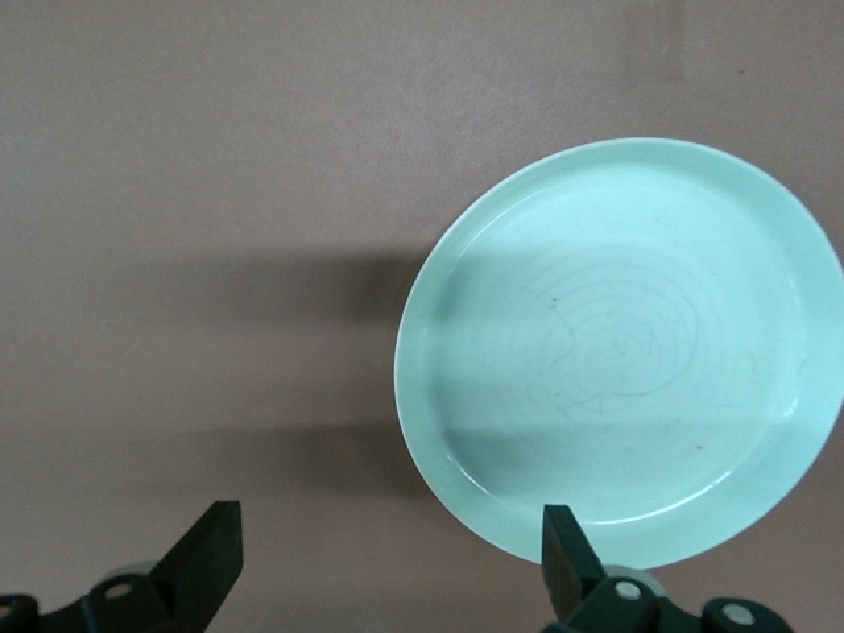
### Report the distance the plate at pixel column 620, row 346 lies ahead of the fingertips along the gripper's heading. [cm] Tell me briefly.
Roughly 5.9 cm.

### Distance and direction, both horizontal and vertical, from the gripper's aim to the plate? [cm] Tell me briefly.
Slide 9.4 cm to the right and 4.7 cm up.

